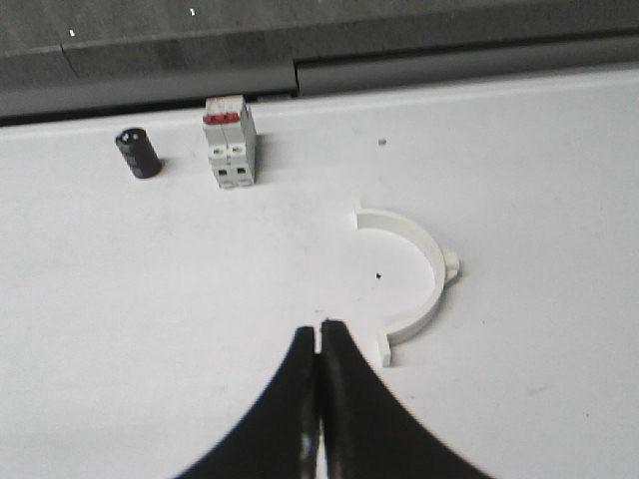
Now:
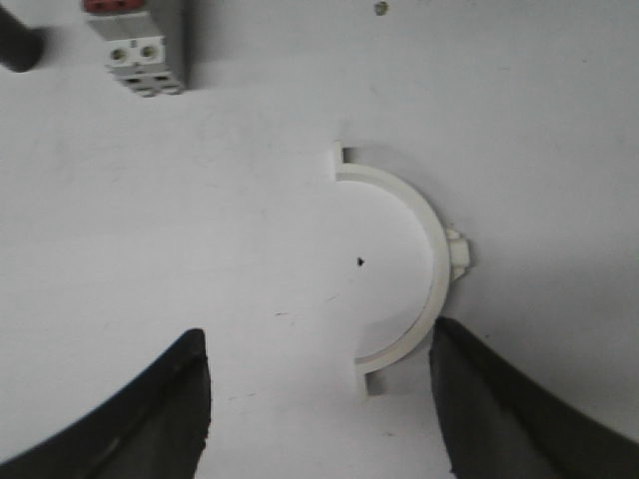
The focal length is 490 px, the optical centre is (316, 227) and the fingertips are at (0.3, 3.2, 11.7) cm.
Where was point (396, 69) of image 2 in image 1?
[395, 169]
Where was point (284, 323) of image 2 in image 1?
[320, 317]
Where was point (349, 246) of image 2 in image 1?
[370, 267]
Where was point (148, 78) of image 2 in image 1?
[232, 169]
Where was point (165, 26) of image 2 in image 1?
[247, 139]
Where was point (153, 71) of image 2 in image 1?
[237, 162]
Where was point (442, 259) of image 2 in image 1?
[439, 265]
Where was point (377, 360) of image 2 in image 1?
[395, 324]
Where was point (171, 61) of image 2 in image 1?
[248, 158]
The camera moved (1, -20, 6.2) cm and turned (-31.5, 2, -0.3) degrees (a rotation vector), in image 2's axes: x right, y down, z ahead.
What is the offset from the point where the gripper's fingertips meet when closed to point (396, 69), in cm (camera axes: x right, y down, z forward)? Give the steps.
Same point in image 1: (395, 169)
Lens distortion: small
Without the rotation = (395, 169) rotated by (31.5, -2, 0.3) degrees = (397, -157)
Shift in y = -157 − 69 = -226 px
Pixels from centre = -157 − 227 = -384 px
Depth = (focal length × move down − pixels from centre × move ahead) ÷ shift = (490 × (-20) − (-384) × 6.2) ÷ (-226) = (-9800 − (-2380.8)) ÷ (-226) = -7419.2 ÷ (-226) = 32.8 cm
Right of the camera = (x − centre x) × depth ÷ focal length = (396 − 316) × 32.8 ÷ 490 = 5.4 cm
Down from the camera = (y − centre y) × depth ÷ focal length = (69 − 227) × 32.8 ÷ 490 = -10.6 cm
Offset = (right, down, depth) − fingertips = (5.4, -10.6, 32.8) − (0.3, 3.2, 11.7) = (5.1, -13.8, 21.1) cm
Is that point where the fingertips would close? no
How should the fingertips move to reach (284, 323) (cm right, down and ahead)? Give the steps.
Same point in image 1: (320, 317)
Lens distortion: small
Without the rotation = (320, 317) rotated by (31.5, -2, 0.3) degrees = (302, 38)
Shift in y = 38 − 323 = -285 px
Pixels from centre = 38 − 227 = -189 px
Depth = (focal length × move down − pixels from centre × move ahead) ÷ shift = (490 × (-20) − (-189) × 6.2) ÷ (-285) = (-9800 − (-1171.8)) ÷ (-285) = -8628.2 ÷ (-285) = 30.3 cm
Right of the camera = (x − centre x) × depth ÷ focal length = (284 − 316) × 30.3 ÷ 490 = -2.0 cm
Down from the camera = (y − centre y) × depth ÷ focal length = (323 − 227) × 30.3 ÷ 490 = 5.9 cm
Offset = (right, down, depth) − fingertips = (-2.0, 5.9, 30.3) − (0.3, 3.2, 11.7) = (-2.3, 2.7, 18.6) cm
Is that point where the fingertips would close? no
